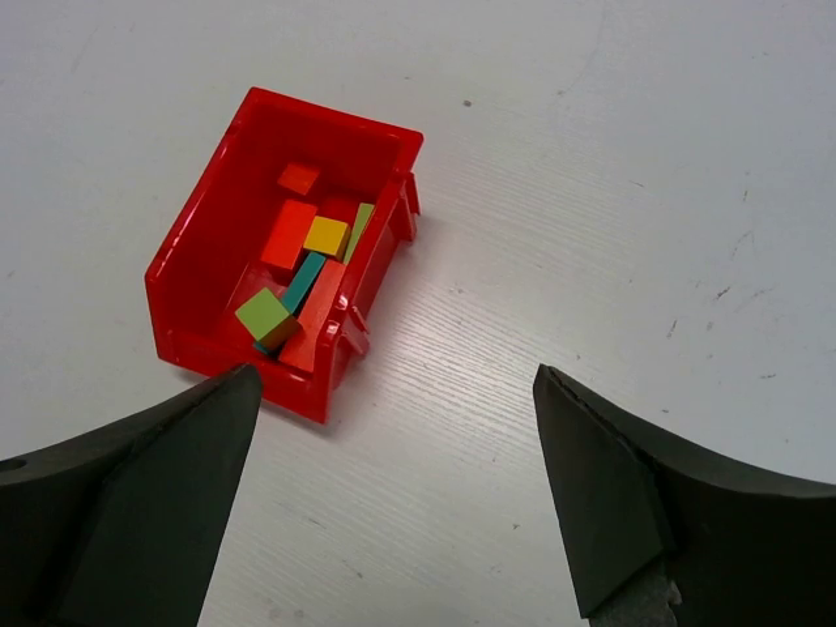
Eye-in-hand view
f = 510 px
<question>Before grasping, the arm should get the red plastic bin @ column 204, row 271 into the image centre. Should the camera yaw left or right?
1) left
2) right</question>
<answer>1</answer>
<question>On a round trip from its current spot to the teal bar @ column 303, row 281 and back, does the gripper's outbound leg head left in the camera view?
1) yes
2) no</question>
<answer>1</answer>
